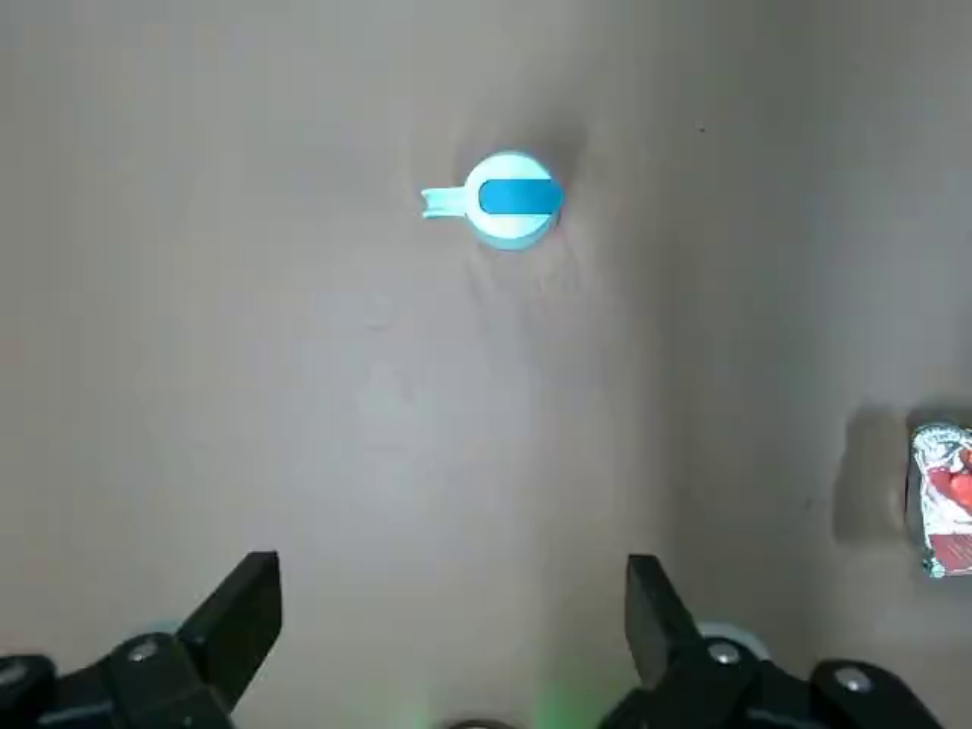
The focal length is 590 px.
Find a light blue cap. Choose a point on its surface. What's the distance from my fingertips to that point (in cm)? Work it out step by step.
Where the fingertips would meet: at (457, 564), depth: about 15.6 cm
Light blue cap: at (511, 201), depth: about 38.3 cm
Forward = object depth - fingertip depth = 38.3 - 15.6 = 22.7 cm
Right of the fingertips: about 2.3 cm
Down from the fingertips: about -16.2 cm
Straight-line distance = sqrt(forward^2 + right^2 + down^2) = sqrt(22.7^2 + 2.3^2 + (-16.2)^2) = 28.0 cm
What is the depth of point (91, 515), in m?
0.659
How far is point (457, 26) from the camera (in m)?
0.538
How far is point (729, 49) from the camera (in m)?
0.531
